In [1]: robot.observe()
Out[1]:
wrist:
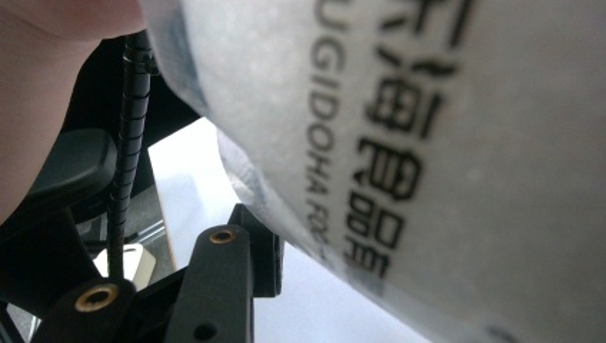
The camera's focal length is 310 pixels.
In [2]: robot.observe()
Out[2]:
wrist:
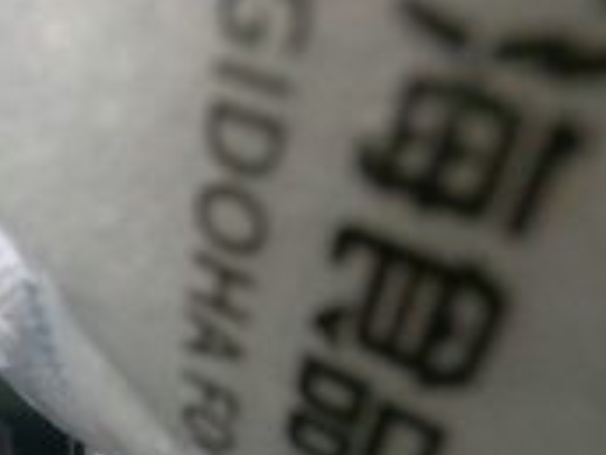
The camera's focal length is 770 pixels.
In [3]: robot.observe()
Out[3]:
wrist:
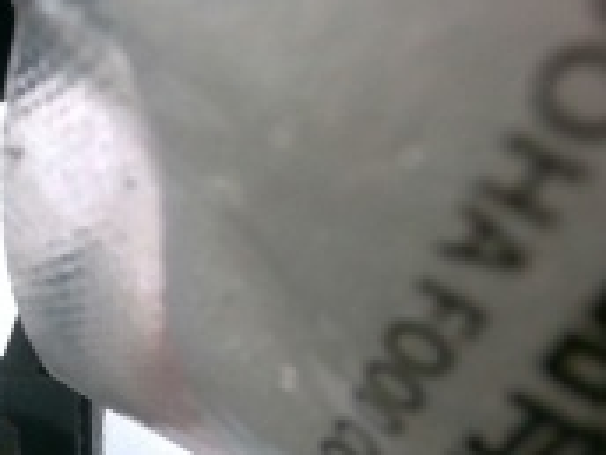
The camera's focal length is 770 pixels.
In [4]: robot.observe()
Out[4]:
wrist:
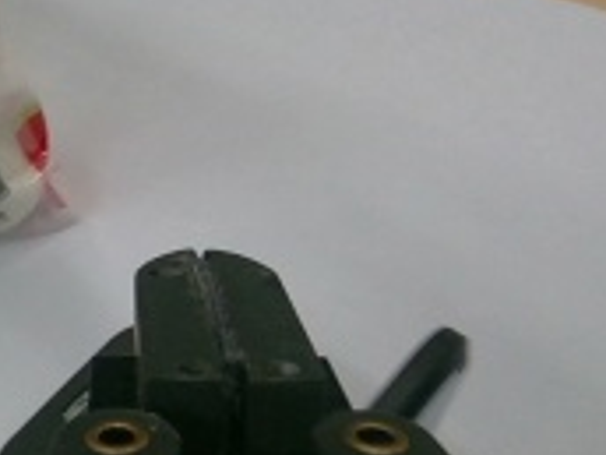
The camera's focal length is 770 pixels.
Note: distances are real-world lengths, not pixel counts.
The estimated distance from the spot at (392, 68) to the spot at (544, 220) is 11.6 cm.
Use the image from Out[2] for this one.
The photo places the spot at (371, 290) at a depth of 5.1 cm.
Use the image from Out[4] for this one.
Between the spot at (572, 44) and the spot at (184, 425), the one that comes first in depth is the spot at (184, 425).
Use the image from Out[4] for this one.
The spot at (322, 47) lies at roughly 42.0 cm from the camera.
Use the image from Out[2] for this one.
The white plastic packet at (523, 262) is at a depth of 4.7 cm.
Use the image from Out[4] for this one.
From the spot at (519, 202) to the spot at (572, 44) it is 10.3 cm.
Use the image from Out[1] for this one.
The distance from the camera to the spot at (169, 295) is 7.8 cm.
